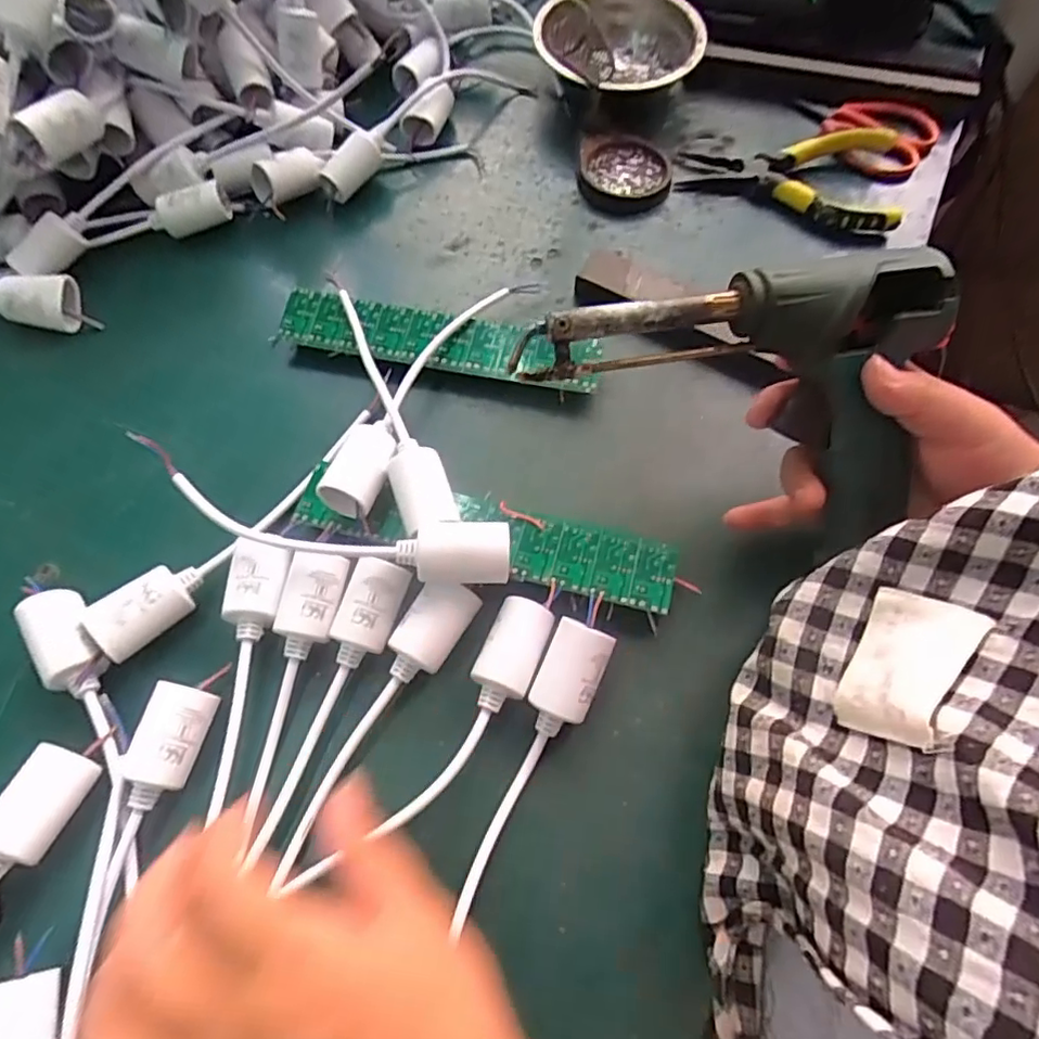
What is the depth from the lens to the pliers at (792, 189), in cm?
46.2
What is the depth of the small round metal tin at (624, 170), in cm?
47.0
